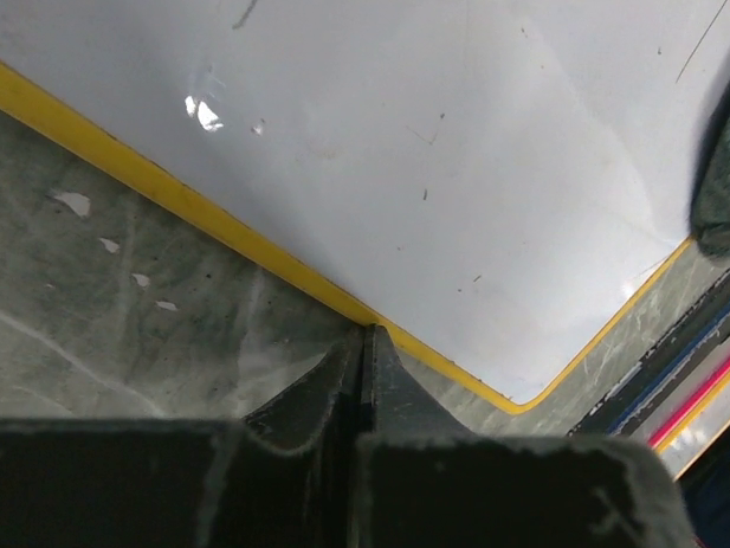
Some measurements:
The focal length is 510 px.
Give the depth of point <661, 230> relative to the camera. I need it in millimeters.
226 millimeters
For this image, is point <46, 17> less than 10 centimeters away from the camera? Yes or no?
Yes
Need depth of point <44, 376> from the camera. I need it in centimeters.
10.8 centimeters
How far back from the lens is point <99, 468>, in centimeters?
3.3 centimeters
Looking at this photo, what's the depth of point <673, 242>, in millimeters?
240 millimeters
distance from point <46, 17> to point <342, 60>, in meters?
0.050 meters
